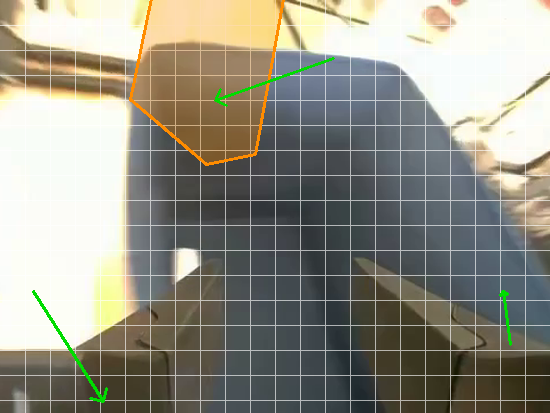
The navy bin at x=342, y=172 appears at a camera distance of 0.482 meters.
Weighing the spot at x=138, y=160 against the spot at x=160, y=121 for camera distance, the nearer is the spot at x=138, y=160.
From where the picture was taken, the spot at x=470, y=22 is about 2.940 meters away.
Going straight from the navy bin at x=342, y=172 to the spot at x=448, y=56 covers 3.089 meters.
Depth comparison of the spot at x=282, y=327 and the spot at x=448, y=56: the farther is the spot at x=448, y=56.
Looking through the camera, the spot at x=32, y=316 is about 0.370 meters away.
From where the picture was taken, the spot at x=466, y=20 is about 2.960 meters away.
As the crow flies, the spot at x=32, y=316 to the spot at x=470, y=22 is 3.462 meters.
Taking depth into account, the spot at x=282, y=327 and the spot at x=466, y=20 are 3.292 meters apart.
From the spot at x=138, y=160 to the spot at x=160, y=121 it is 0.101 meters.
